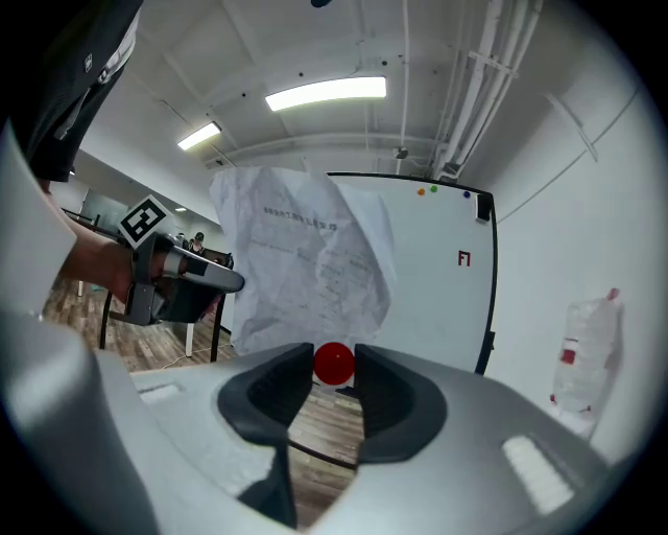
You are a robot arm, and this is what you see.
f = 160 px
Q: I want the one farther from the camera, the spot at pixel x=387, y=165 or the round red magnet located at x=334, y=363.
(1) the spot at pixel x=387, y=165
(2) the round red magnet located at x=334, y=363
A: (1)
Q: I want the one farther from the camera, the spot at pixel x=209, y=355 or the spot at pixel x=364, y=137.
(1) the spot at pixel x=209, y=355
(2) the spot at pixel x=364, y=137
A: (2)
Q: Tell me the distance from the viewpoint to the spot at pixel x=340, y=145.
(1) 233 cm
(2) 413 cm
(3) 1297 cm
(4) 732 cm
A: (1)
